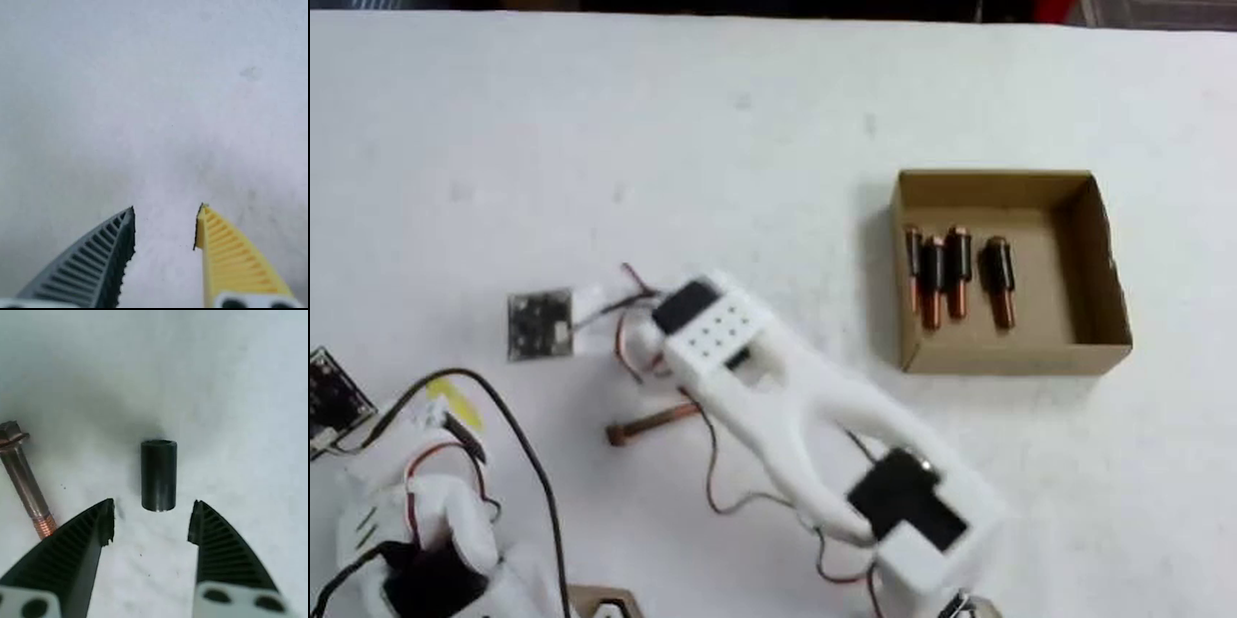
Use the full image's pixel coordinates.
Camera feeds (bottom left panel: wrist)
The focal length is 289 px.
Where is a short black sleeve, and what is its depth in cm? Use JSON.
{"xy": [158, 474], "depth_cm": 13.5}
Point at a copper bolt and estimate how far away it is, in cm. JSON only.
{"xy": [19, 478], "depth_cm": 12.7}
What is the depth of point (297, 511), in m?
0.18
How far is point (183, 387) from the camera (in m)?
0.15
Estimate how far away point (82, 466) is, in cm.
14.2
